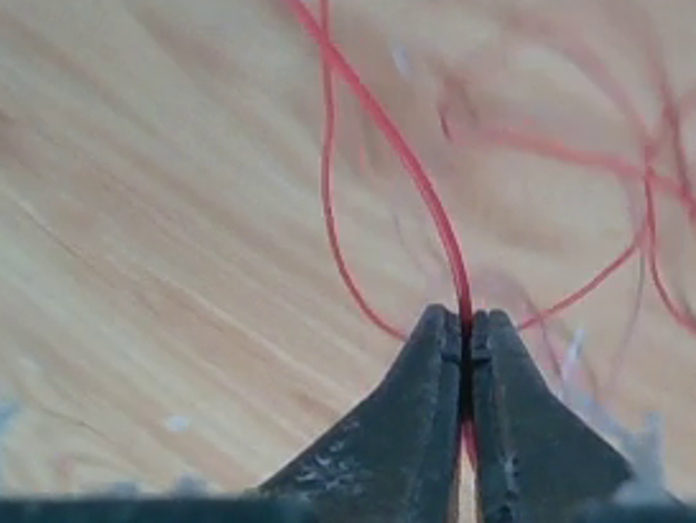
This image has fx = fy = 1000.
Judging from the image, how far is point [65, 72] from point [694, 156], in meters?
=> 0.258
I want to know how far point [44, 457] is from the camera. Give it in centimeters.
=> 39.6
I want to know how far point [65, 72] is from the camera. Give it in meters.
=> 0.425
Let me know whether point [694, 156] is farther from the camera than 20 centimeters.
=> Yes.
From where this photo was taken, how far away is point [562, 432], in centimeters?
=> 9.8
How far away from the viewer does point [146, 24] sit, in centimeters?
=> 41.8
